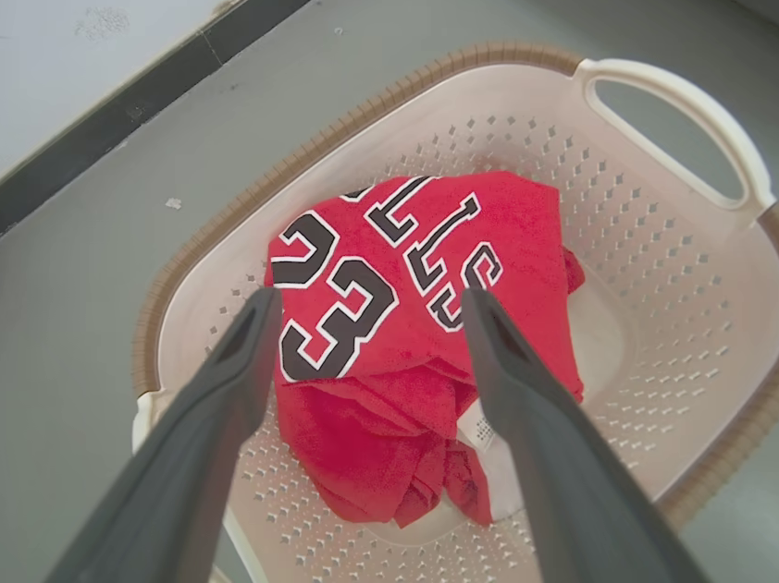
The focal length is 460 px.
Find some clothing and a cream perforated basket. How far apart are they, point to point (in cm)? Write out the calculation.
Clothing: at (379, 256), depth ~ 24.9 cm
Cream perforated basket: at (697, 304), depth ~ 24.5 cm
Gap in the image plane ~ 17.3 cm
Depth gap = 24.9 - 24.5 = 0.4 cm
Straight-line distance = sqrt(gap in the image plane**2 + depth gap**2) = sqrt(17.3**2 + 0.4**2) = 17.3 cm
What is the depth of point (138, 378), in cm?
21.8
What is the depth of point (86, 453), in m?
0.37
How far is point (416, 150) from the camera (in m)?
0.29
